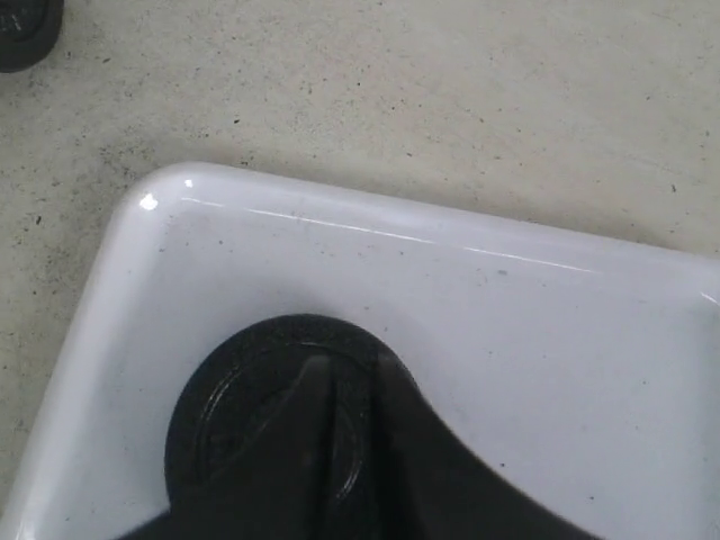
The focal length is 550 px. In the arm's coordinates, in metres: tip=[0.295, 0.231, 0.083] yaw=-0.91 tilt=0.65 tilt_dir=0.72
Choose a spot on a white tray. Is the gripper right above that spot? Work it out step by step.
White tray: pixel (529, 339)
Going straight down, the gripper lands at: (360, 401)
Error right in the image ≈ 0.065 m
Error up in the image ≈ 0.024 m
Image right, in the arm's axes = (cos(yaw), sin(yaw)) = (cos(-0.91), sin(-0.91)) = (0.614, -0.790)
Image up, in the arm's axes = (-sin(yaw), cos(yaw)) = (0.790, 0.614)
Move = error right * image right + error up * image up = 0.065 * (0.614, -0.790) + 0.024 * (0.790, 0.614) = (0.059, -0.037) m
Goal = tip + move = (0.295, 0.231) + (0.059, -0.037) = (0.354, 0.194) m
Distance to move = sqrt(0.059^2 + (-0.037)^2) = 0.070 m
Lined up (within 0.02 m)? 0.070 >= 0.02, so no
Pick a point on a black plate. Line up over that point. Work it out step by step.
Black plate: pixel (231, 422)
Going straight down, the gripper lands at: (360, 401)
Error right in the image ≈ -0.044 m
Error up in the image ≈ -0.008 m
Image right, in the arm's axes = (cos(yaw), sin(yaw)) = (cos(-0.91), sin(-0.91)) = (0.614, -0.790)
Image up, in the arm's axes = (-sin(yaw), cos(yaw)) = (0.790, 0.614)
Move = error right * image right + error up * image up = -0.044 * (0.614, -0.790) + (-0.008) * (0.790, 0.614) = (-0.033, 0.030) m
Goal = tip + move = (0.295, 0.231) + (-0.033, 0.030) = (0.262, 0.261) m
Distance to move = sqrt((-0.033)^2 + 0.030^2) = 0.045 m
Lined up before the move (within 0.02 m)? 0.045 >= 0.02, so no
